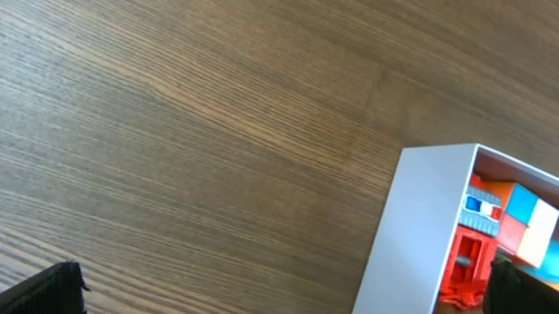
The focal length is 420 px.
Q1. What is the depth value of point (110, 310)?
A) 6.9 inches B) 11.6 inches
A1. B

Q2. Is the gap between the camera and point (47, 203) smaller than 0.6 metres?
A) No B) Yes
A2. B

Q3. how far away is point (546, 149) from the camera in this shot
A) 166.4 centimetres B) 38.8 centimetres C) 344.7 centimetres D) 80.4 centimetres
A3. B

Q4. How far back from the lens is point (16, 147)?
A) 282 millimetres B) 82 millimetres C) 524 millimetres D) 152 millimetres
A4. A

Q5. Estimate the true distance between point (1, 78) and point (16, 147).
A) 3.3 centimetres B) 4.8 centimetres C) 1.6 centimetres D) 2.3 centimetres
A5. B

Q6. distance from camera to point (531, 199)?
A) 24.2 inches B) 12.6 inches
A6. B

